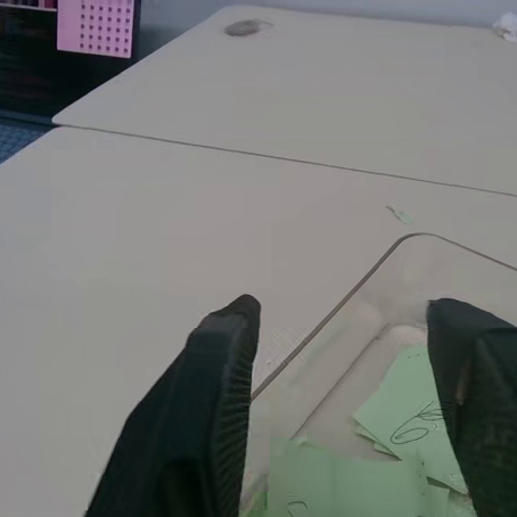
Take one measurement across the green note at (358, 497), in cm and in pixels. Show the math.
Actual size ≈ 6.5 cm
Edges: (269, 494), (447, 500)
Size in the image = √((447 - 269)² + (500 - 494)²) = 178 px
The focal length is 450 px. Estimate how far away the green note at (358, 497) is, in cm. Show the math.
Distance = focal length × actual size / size in the image = 450 × 6.5 / 178 = 16.4 cm
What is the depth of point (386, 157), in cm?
35.0
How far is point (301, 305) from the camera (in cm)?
23.5
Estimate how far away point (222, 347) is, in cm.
7.4
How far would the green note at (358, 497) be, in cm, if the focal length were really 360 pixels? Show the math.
Distance = focal length × actual size / size in the image = 360 × 6.5 / 178 = 13.1 cm
